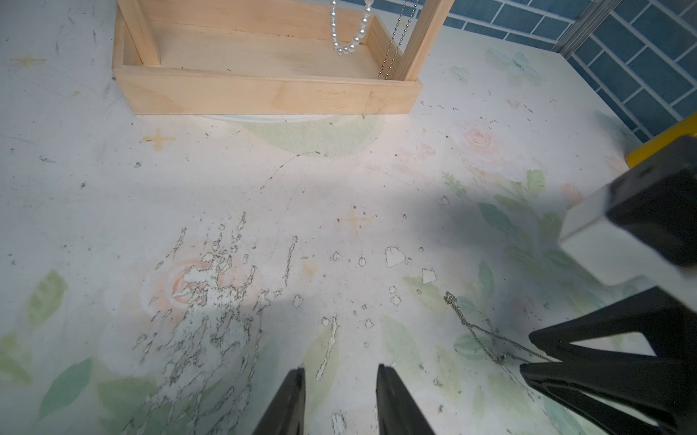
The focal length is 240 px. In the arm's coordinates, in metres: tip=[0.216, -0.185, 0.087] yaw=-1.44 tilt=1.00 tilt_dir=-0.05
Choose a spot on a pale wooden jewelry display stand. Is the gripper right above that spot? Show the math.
Pale wooden jewelry display stand: pixel (207, 56)
Going straight down, the gripper lands at: (308, 374)
Gap right in the image ≈ -0.132 m
Gap up in the image ≈ 0.288 m
Image right, in the arm's axes = (cos(yaw), sin(yaw)) = (cos(-1.44), sin(-1.44)) = (0.130, -0.991)
Image up, in the arm's axes = (-sin(yaw), cos(yaw)) = (0.991, 0.130)
Move = gap right · image right + gap up · image up = -0.132 · (0.130, -0.991) + 0.288 · (0.991, 0.130) = (0.268, 0.168) m
Goal = tip + move = (0.216, -0.185) + (0.268, 0.168) = (0.484, -0.017) m
Length of the move = √(0.268² + 0.168²) = 0.316 m
Lined up (within 0.02 m)? 0.316 ≥ 0.02, so no
